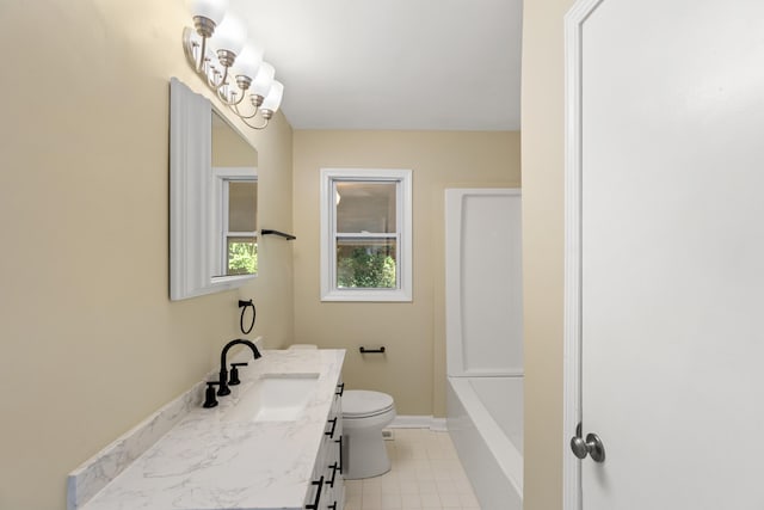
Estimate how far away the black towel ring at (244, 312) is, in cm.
190.6
